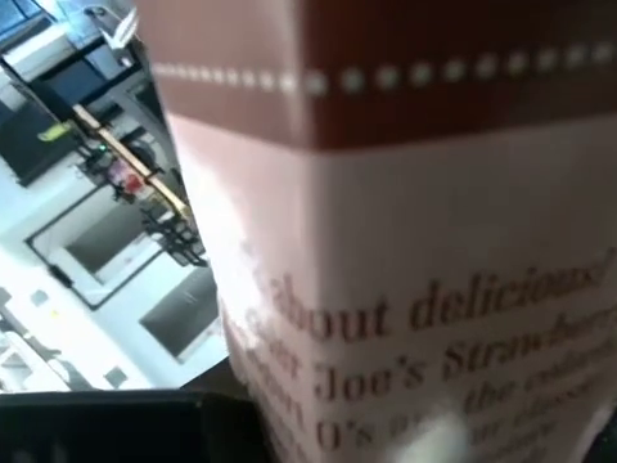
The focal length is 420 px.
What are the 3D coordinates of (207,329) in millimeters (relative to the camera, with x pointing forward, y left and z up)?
(3854, 902, -890)

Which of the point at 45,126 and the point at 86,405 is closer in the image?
the point at 86,405

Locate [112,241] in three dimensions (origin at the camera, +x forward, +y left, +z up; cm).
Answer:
(364.3, 163.0, -8.2)

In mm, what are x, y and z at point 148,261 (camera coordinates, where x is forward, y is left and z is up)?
(3716, 1365, -261)

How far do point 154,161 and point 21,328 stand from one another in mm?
1641

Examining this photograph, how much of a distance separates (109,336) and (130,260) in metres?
0.642

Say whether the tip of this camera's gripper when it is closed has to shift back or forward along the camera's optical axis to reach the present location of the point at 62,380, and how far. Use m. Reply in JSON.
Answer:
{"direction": "forward", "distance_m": 3.353}

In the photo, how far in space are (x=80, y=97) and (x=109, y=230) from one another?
3.616 ft

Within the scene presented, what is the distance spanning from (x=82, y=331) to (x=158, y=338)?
1.889ft

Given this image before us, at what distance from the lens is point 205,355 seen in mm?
3825

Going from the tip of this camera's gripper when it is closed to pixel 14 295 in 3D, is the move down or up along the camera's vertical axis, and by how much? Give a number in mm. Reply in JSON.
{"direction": "down", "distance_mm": 472}

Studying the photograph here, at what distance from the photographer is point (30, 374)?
3394 millimetres

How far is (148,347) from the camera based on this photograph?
12.047 feet

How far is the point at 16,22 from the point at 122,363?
9.329ft

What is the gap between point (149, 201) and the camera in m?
3.706

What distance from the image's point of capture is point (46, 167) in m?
3.550

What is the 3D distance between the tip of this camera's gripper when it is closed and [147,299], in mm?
3895

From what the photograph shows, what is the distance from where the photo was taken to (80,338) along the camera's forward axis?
351.1 centimetres

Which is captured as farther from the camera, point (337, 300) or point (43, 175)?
point (43, 175)

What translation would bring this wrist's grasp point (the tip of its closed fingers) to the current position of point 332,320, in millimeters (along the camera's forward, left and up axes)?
(-61, 18, 10)

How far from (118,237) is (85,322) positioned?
0.730 m

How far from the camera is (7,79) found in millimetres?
3505

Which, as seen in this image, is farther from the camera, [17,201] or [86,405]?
[17,201]

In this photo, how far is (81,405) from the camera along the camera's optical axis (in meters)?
0.037

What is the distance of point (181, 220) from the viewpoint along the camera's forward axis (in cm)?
378.9
